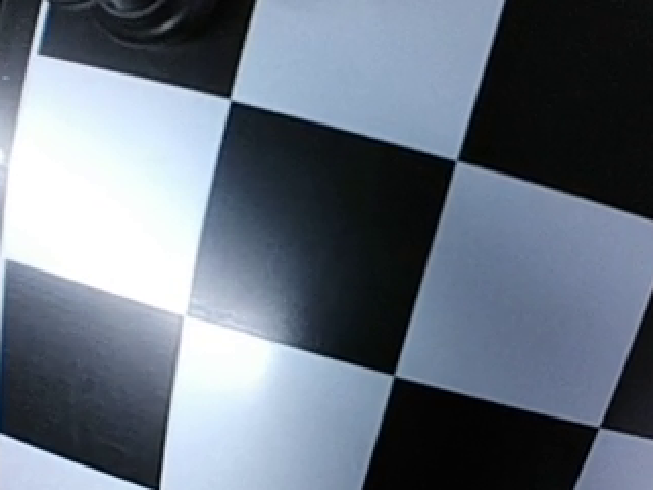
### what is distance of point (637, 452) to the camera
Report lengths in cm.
Somewhere near 9.4 cm.

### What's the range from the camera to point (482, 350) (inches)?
3.7 in, roughly.

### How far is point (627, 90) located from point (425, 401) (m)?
The distance is about 0.052 m.

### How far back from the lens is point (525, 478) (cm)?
The camera is 9.7 cm from point (525, 478).

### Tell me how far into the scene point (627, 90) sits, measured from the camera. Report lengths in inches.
I'd say 3.3 in.

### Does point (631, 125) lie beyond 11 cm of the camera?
No

